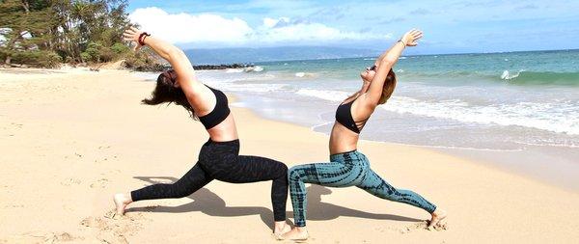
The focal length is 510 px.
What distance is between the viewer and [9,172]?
5387mm

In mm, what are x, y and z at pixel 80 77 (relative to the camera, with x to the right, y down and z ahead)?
(-14171, -3011, 34312)

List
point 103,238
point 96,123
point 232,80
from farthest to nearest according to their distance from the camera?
point 232,80 → point 96,123 → point 103,238

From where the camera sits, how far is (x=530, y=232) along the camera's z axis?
3.99 meters

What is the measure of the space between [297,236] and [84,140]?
508 cm

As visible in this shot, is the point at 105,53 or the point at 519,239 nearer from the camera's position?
the point at 519,239

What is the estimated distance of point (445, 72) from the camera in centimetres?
3541

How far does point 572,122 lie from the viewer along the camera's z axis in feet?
30.7

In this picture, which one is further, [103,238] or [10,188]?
[10,188]

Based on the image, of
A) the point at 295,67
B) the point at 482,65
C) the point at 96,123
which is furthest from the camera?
the point at 295,67

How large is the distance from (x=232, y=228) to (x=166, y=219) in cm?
61

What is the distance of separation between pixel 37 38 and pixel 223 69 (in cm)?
4178

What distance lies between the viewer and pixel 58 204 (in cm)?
453

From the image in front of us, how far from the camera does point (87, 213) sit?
174 inches

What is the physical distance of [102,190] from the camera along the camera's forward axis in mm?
5145

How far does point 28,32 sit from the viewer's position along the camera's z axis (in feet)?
126

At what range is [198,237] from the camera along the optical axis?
3.99 meters

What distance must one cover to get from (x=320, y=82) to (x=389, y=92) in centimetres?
2630

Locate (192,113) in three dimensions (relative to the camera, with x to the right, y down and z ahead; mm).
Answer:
(-784, -70, 4090)

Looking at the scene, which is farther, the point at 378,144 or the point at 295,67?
the point at 295,67

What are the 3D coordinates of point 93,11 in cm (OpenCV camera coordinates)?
(-2489, -1407, 6412)

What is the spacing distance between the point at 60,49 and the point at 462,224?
66230 millimetres

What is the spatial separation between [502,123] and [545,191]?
4.88m
